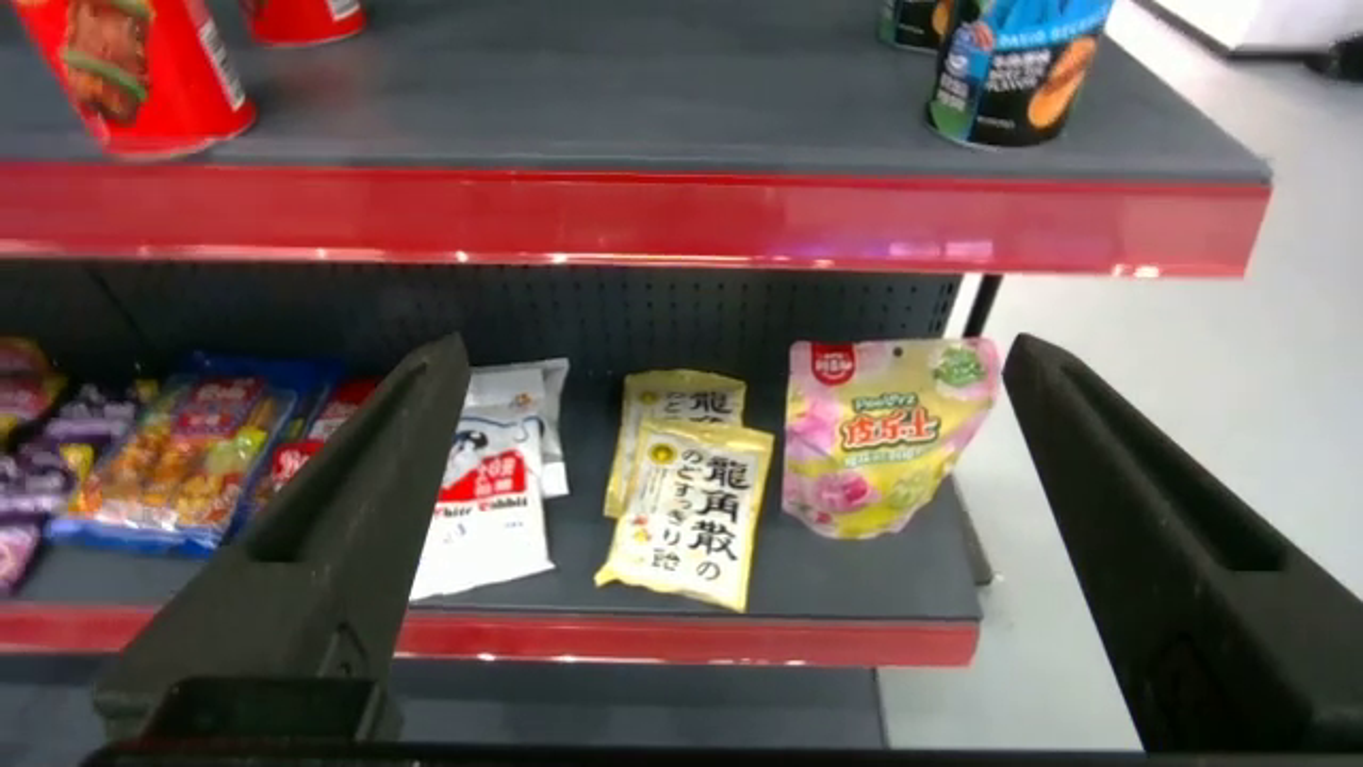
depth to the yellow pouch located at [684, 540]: 63.0 centimeters.
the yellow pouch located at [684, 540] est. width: 12.0 centimeters.
